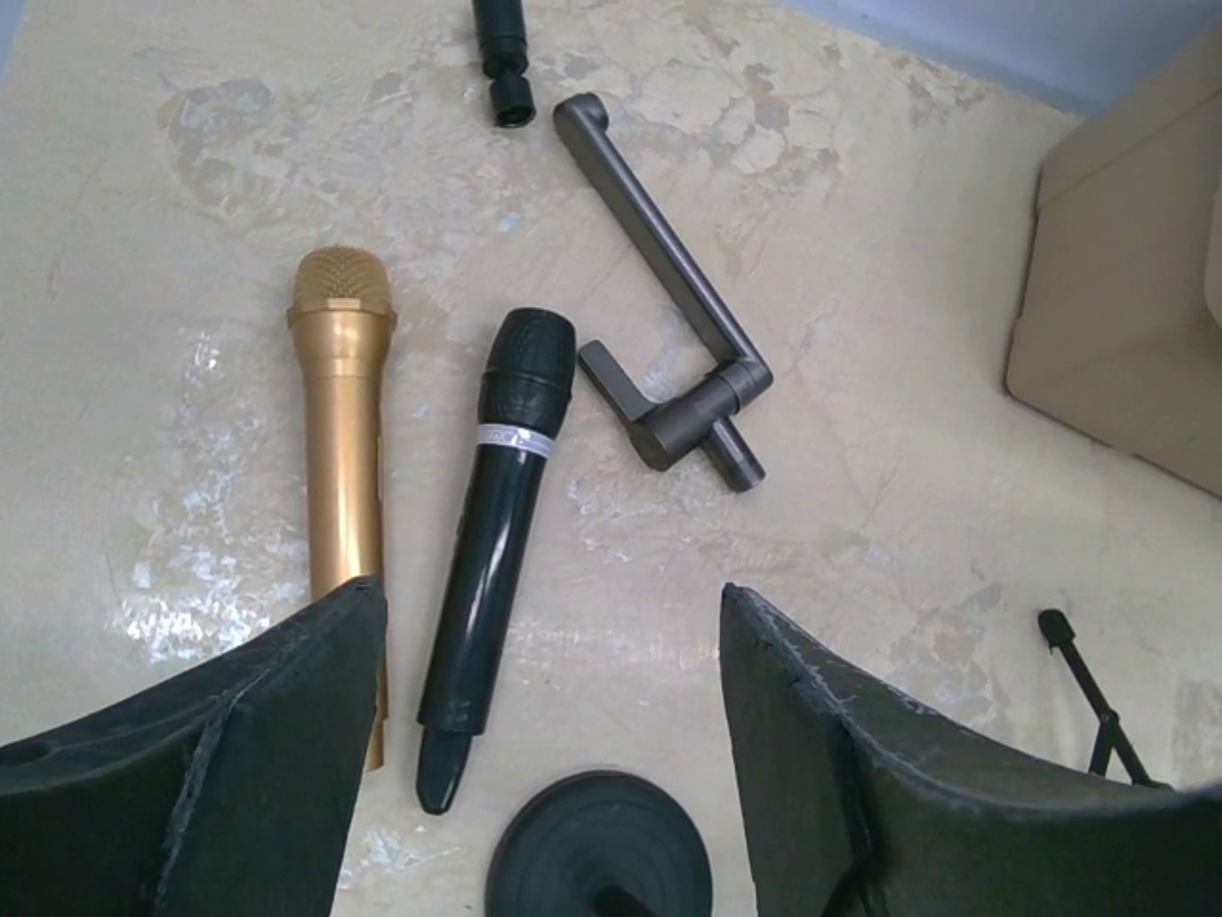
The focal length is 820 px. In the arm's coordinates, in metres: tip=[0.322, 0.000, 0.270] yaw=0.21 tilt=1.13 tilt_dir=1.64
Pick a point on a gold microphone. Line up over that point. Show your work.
Gold microphone: pixel (344, 449)
Going straight down, the gripper lands at: (418, 653)
Gap right in the picture ≈ -0.040 m
Gap up in the picture ≈ 0.085 m
Picture right, in the arm's axes = (cos(yaw), sin(yaw)) = (cos(0.21), sin(0.21)) = (0.978, 0.208)
Picture up, in the arm's axes = (-sin(yaw), cos(yaw)) = (-0.208, 0.978)
Move = gap right × picture right + gap up × picture up = -0.040 × (0.978, 0.208) + 0.085 × (-0.208, 0.978) = (-0.057, 0.075) m
Goal = tip + move = (0.322, 0.000) + (-0.057, 0.075) = (0.265, 0.075) m
Distance to move = √((-0.057)² + 0.075²) = 0.094 m
Lined up before the move (within 0.02 m)? 0.094 ≥ 0.02, so no
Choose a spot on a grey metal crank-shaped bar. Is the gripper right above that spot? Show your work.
Grey metal crank-shaped bar: pixel (686, 285)
Going straight down, the gripper lands at: (418, 653)
Gap right in the picture ≈ 0.130 m
Gap up in the picture ≈ 0.196 m
Picture right, in the arm's axes = (cos(yaw), sin(yaw)) = (cos(0.21), sin(0.21)) = (0.978, 0.208)
Picture up, in the arm's axes = (-sin(yaw), cos(yaw)) = (-0.208, 0.978)
Move = gap right × picture right + gap up × picture up = 0.130 × (0.978, 0.208) + 0.196 × (-0.208, 0.978) = (0.086, 0.219) m
Goal = tip + move = (0.322, 0.000) + (0.086, 0.219) = (0.408, 0.219) m
Distance to move = √(0.086² + 0.219²) = 0.235 m
Lined up (within 0.02 m)? 0.235 ≥ 0.02, so no
